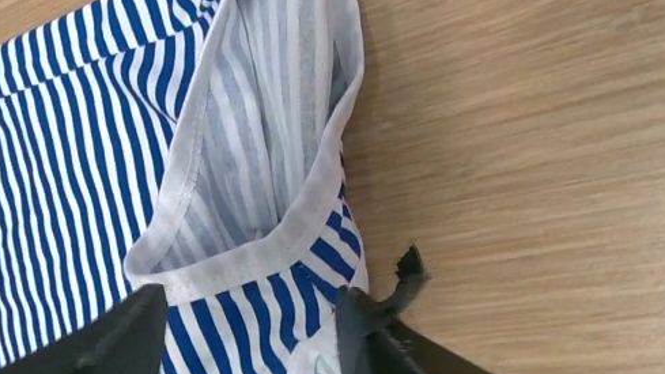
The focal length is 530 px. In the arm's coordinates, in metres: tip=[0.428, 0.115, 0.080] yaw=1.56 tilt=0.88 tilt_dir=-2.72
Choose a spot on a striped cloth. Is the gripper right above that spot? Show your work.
Striped cloth: at (143, 140)
Going straight down, the gripper lands at: (287, 284)
Error right in the picture ≈ -0.085 m
Error up in the picture ≈ 0.051 m
Picture right, in the arm's axes = (cos(yaw), sin(yaw)) = (cos(1.56), sin(1.56)) = (0.011, 1.000)
Picture up, in the arm's axes = (-sin(yaw), cos(yaw)) = (-1.000, 0.011)
Move = error right × picture right + error up × picture up = -0.085 × (0.011, 1.000) + 0.051 × (-1.000, 0.011) = (-0.052, -0.084) m
New position = tip + move = (0.428, 0.115) + (-0.052, -0.084) = (0.376, 0.031) m
Distance to move = √((-0.052)² + (-0.084)²) = 0.099 m
Lined up (within 0.02 m)? 0.099 ≥ 0.02, so no
